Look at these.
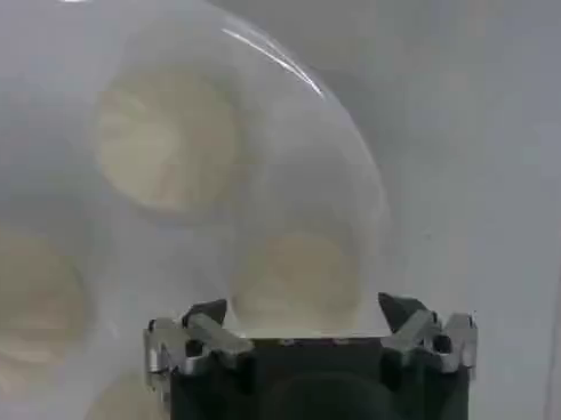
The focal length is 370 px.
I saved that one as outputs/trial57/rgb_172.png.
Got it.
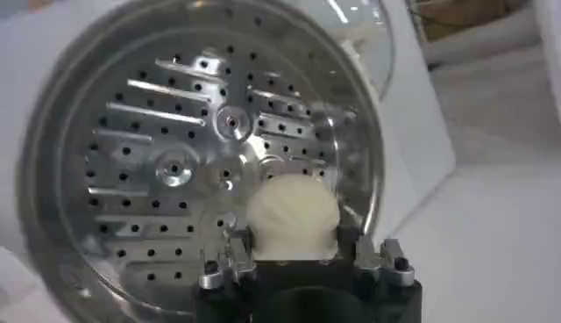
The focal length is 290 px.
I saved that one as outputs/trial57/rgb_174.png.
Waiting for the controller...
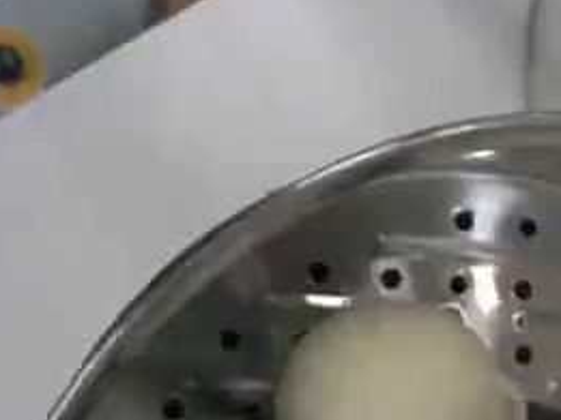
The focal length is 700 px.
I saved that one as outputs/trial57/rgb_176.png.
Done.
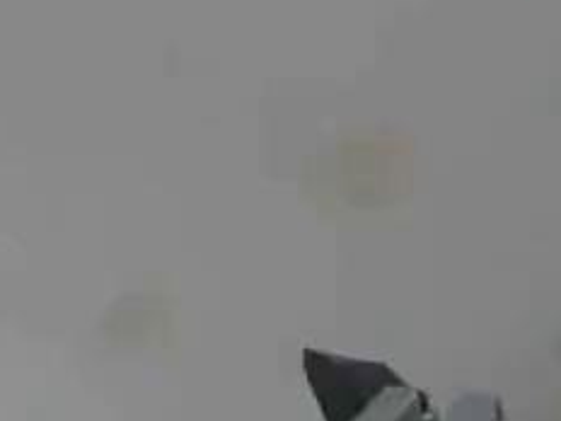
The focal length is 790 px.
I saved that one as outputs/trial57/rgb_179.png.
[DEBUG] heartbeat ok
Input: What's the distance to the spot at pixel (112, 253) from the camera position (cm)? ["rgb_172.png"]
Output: ~21.1 cm
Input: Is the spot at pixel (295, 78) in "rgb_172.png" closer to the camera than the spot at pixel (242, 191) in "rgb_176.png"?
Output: Yes
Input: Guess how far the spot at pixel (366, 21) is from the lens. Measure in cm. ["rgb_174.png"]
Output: ~58.9 cm
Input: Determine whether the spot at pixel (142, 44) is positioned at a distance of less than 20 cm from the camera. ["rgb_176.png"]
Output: No
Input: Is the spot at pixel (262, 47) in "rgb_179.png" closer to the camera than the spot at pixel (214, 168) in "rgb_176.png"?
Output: No
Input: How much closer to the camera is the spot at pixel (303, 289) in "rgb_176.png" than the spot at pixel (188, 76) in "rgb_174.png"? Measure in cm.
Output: 7.1 cm
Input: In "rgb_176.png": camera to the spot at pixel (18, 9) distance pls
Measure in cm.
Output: ~83.7 cm
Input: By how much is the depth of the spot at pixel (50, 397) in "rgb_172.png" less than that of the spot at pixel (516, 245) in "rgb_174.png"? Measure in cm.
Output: 24.5 cm
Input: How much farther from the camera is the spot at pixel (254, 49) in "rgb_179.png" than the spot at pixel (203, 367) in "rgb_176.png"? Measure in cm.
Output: 43.3 cm
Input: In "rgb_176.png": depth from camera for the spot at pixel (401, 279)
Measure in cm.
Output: ~22.2 cm
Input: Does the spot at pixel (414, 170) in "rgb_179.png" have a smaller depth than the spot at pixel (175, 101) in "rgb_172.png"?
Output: No
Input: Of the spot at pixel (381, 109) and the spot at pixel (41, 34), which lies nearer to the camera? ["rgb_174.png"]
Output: The spot at pixel (41, 34)
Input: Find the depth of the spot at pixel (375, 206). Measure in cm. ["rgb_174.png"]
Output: ~31.1 cm
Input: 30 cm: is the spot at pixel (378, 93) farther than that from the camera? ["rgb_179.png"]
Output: Yes
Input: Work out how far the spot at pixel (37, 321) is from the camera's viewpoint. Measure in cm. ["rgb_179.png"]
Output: ~65.2 cm
